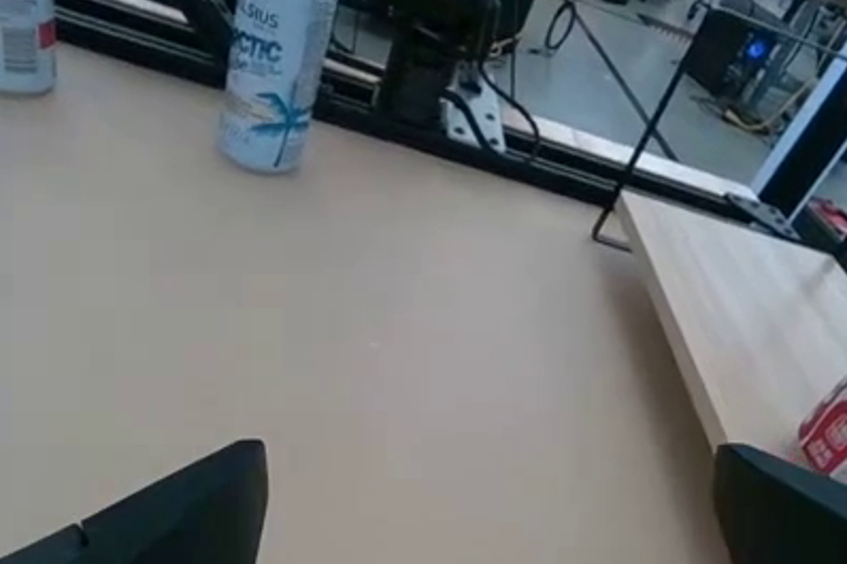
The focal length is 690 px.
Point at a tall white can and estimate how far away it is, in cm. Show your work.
Position in the image: (262, 107)
Opposite edges: (230, 56), (319, 73)
Size in the image = √((319 - 230)² + (73 - 56)²) = 91 px
Actual size ≈ 5.5 cm
Distance = focal length × actual size / size in the image = 690 × 5.5 / 91 = 41.7 cm
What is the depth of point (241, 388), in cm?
31.4
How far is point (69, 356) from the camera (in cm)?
29.6
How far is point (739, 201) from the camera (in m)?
0.663
